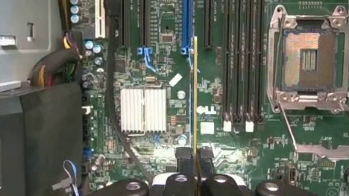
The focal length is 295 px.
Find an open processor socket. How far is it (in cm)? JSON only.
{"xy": [308, 54], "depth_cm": 27.8}
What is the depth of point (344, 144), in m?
0.285
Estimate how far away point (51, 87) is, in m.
0.220
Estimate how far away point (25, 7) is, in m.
0.226
